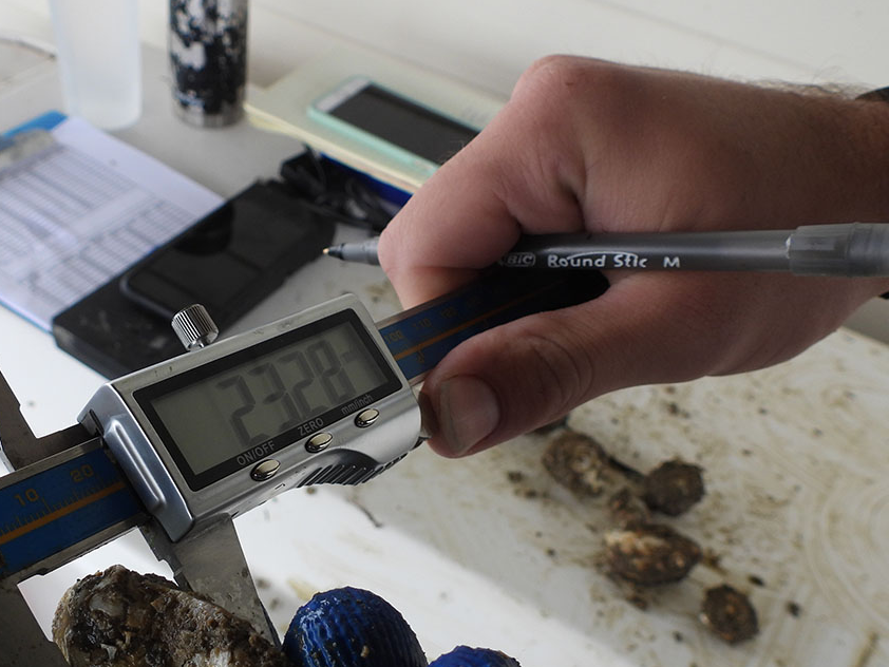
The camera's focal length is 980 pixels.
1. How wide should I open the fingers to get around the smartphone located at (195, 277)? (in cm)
7.0 centimeters
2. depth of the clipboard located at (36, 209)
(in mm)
734 millimeters
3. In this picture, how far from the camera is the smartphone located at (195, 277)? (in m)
0.653 meters
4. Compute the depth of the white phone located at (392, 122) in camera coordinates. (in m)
0.747 meters
